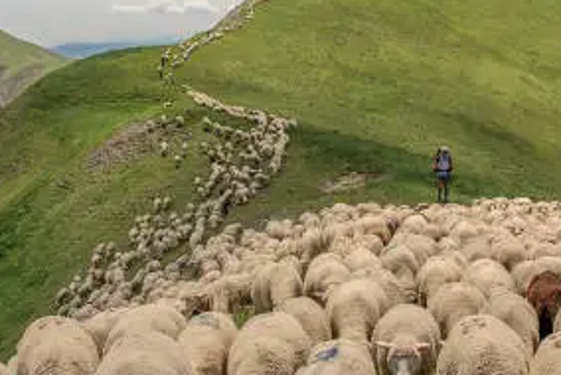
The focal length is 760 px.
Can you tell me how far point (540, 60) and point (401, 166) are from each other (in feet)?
98.8

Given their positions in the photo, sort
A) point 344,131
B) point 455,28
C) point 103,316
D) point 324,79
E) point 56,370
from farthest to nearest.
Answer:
point 455,28 > point 324,79 > point 344,131 > point 103,316 > point 56,370

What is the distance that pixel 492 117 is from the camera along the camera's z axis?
4053 cm

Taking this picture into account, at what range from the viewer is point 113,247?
92.6 ft

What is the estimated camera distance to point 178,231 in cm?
2742

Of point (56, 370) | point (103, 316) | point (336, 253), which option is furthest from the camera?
point (336, 253)

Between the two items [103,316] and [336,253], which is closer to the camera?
[103,316]

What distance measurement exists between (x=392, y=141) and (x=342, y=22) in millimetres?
20179

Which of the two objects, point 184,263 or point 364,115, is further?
point 364,115

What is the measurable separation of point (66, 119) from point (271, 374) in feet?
115

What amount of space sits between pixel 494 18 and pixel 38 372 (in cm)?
5555

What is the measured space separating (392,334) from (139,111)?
97.9ft

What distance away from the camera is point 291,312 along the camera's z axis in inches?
480

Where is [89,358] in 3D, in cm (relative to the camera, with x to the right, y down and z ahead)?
(-246, 222, 1036)

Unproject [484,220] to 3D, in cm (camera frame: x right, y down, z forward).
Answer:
(590, 94, 2160)

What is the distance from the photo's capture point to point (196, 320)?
38.3 ft

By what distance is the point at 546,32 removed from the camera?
59497 mm

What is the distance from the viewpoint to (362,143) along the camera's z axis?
32.0 m

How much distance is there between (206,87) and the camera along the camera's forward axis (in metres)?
40.4

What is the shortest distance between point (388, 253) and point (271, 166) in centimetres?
1390

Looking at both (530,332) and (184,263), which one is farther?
(184,263)

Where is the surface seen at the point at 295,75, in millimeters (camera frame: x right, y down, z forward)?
(866, -6272, 42576)

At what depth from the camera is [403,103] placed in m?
40.3
